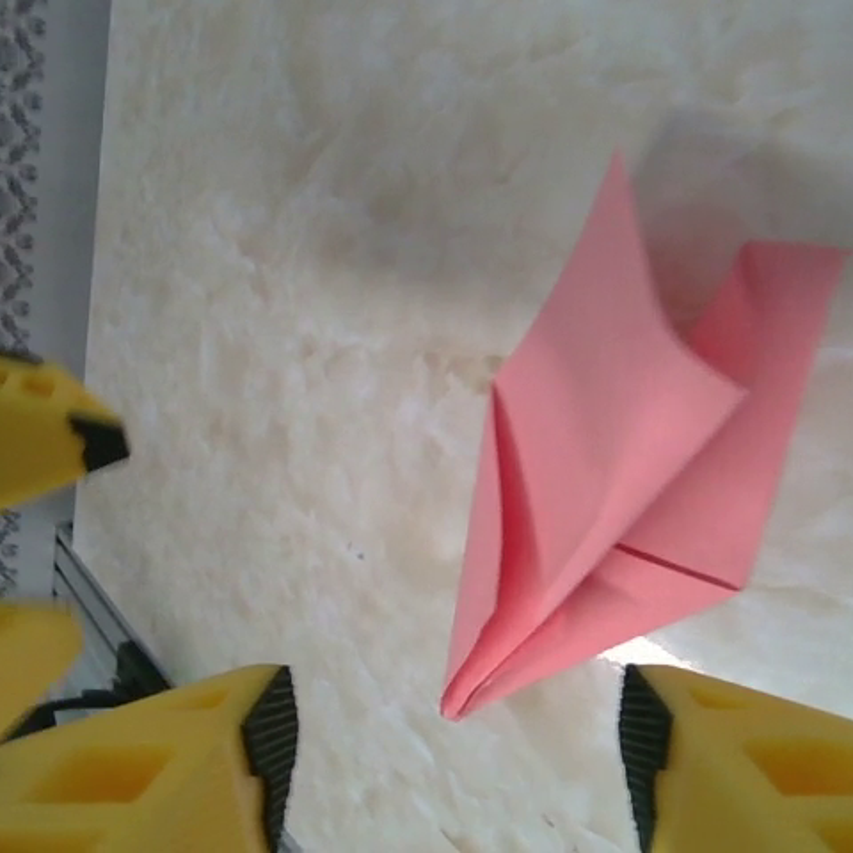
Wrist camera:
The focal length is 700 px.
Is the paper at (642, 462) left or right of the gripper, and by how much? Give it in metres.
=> It comes to 0.044 m to the right.
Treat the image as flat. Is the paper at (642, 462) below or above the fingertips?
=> The paper at (642, 462) appears above the fingertips in the image.
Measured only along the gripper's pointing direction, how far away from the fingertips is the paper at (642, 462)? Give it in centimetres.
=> Around 7.8 cm to go.
